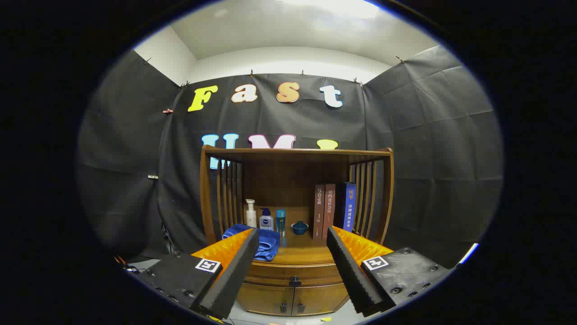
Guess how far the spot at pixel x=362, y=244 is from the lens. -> 0.094 m
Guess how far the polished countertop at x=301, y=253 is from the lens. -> 0.420 m
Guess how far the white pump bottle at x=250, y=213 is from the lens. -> 0.565 m
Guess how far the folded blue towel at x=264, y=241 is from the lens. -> 0.403 m
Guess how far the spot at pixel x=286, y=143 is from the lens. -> 1.061 m
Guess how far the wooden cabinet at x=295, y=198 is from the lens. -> 0.696 m
